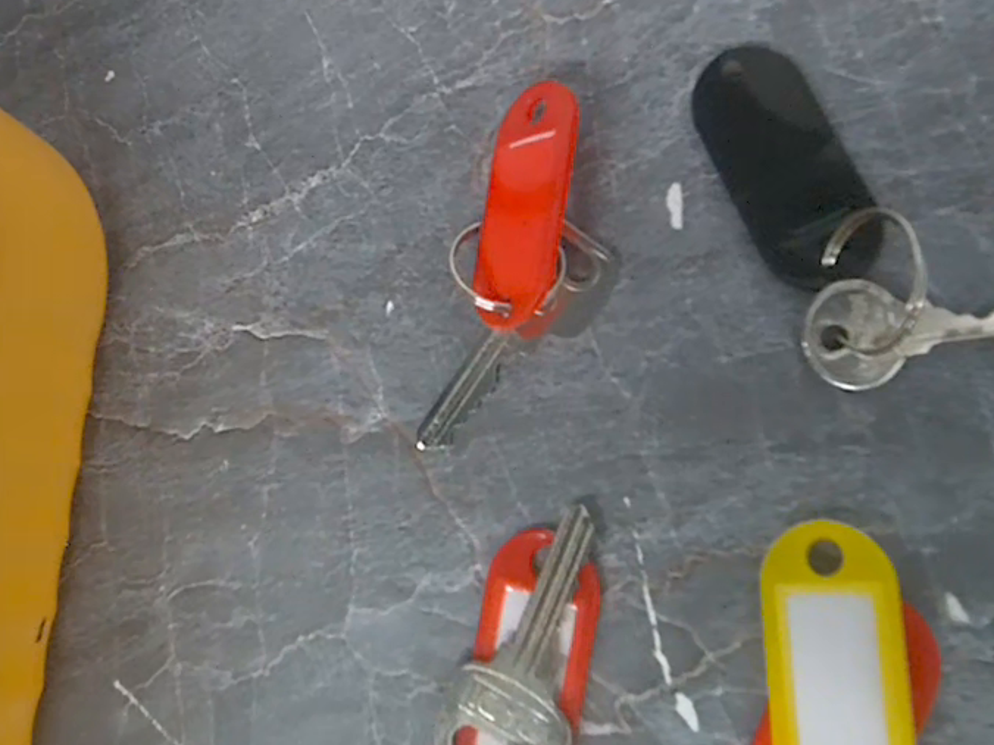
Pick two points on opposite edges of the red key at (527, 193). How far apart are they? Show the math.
Actual span ≈ 5.0 cm
Opposite edges: (511, 330), (540, 83)
Span in pixels = sqrt((540 - 511)^2 + (330 - 83)^2) = 249 px
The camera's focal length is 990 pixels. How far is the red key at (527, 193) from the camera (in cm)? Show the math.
Distance = focal length * actual span / span in pixels = 990 * 5.0 / 249 = 19.9 cm
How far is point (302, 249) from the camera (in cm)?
22.7
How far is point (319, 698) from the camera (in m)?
0.206
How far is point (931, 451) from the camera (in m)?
0.176
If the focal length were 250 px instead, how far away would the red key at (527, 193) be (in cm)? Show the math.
Distance = focal length * actual span / span in pixels = 250 * 5.0 / 249 = 5.0 cm
